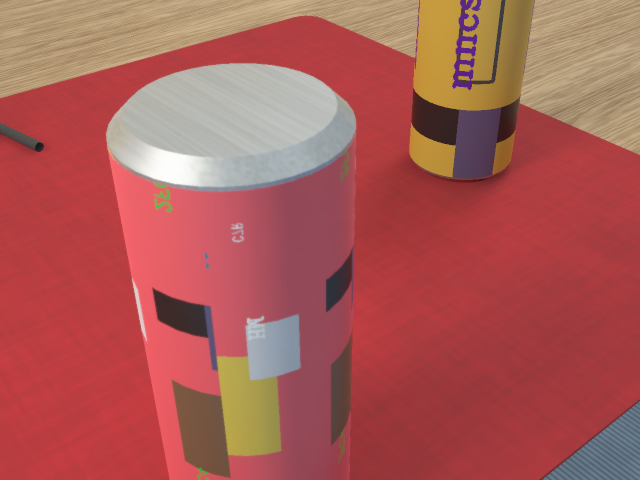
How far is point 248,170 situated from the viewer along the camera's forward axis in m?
0.15

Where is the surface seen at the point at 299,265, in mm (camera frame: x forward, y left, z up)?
(162, 4, -5)

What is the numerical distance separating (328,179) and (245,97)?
2.8 centimetres

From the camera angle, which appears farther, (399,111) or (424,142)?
(399,111)

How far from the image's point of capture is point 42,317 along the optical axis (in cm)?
31.5

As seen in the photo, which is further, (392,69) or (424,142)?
(392,69)

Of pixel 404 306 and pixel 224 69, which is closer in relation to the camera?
pixel 224 69

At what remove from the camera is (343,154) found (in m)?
0.16

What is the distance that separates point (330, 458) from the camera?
0.21 metres

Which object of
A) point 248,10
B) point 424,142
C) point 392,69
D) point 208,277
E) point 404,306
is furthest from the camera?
point 248,10

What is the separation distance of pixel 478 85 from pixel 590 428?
6.57 inches

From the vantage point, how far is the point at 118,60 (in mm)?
535

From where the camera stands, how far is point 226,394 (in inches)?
7.02

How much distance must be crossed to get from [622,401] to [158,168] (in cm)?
19.9

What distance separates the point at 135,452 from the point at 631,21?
0.50 m

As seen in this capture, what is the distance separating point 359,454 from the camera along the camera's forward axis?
257mm

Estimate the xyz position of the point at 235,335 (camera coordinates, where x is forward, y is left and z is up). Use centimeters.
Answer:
(16.8, 1.8, -2.0)

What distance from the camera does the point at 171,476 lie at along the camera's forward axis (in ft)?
0.71

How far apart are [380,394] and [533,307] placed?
80 millimetres

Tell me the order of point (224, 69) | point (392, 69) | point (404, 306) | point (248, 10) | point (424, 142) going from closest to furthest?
point (224, 69)
point (404, 306)
point (424, 142)
point (392, 69)
point (248, 10)

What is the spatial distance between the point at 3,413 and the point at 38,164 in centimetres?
17.9

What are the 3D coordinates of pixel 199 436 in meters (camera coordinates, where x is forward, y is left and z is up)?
(0.190, 0.029, -0.048)

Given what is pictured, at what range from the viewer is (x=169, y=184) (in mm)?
148
